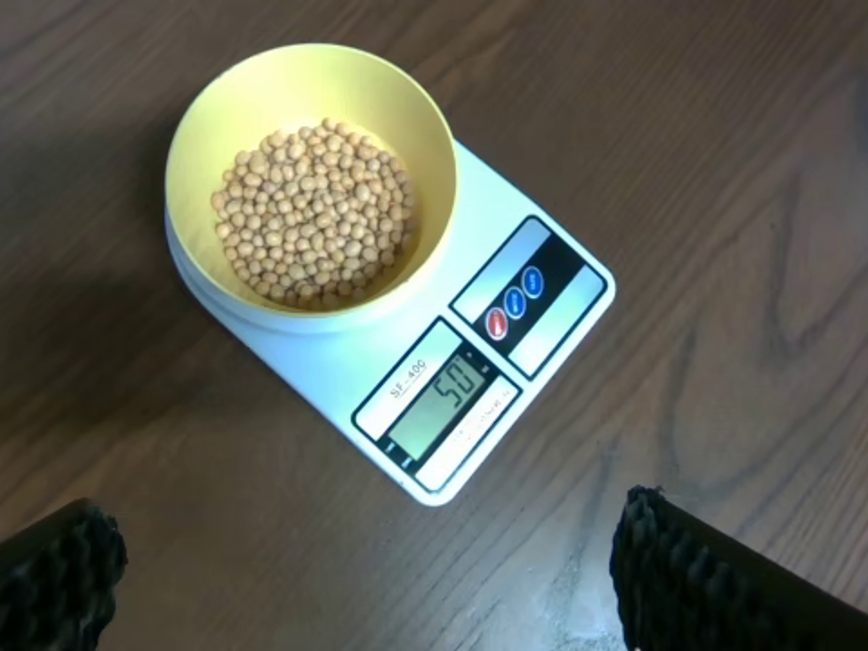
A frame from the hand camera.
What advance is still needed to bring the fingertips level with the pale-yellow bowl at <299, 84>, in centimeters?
22.1 cm
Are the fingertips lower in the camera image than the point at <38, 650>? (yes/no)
No
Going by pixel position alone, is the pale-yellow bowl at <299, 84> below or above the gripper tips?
Above
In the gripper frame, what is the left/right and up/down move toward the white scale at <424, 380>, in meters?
Right: 0.026 m and down: 0.077 m
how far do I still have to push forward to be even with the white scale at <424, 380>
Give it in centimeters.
17.4 cm
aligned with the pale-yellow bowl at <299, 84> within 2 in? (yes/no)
No
